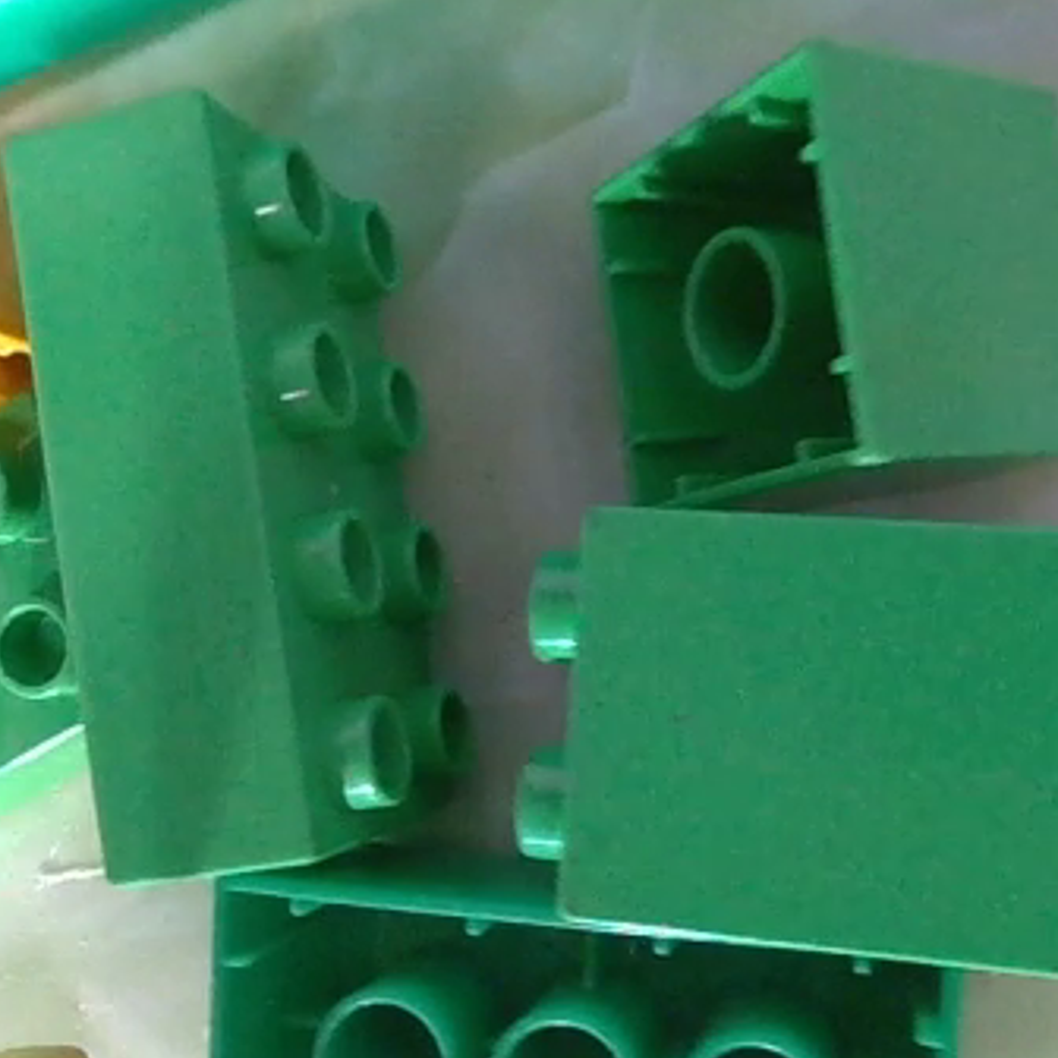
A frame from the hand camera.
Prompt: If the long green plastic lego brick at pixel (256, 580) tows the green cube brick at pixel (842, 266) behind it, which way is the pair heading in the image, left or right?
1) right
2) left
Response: 2) left

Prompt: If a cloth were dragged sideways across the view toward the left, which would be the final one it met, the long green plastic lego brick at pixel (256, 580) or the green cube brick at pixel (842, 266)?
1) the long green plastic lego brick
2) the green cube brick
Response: 1) the long green plastic lego brick

